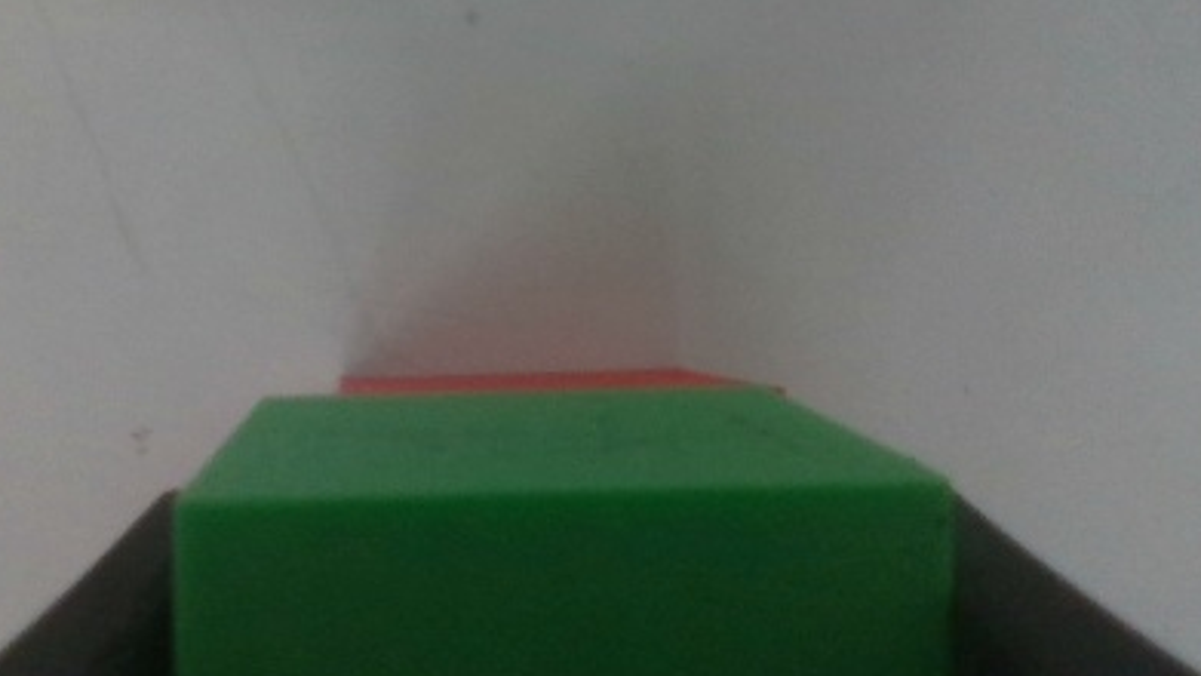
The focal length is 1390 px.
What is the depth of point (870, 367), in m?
0.198
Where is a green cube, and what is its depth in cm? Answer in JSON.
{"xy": [591, 582], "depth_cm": 9.7}
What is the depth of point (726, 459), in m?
0.116
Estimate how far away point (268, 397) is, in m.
0.186
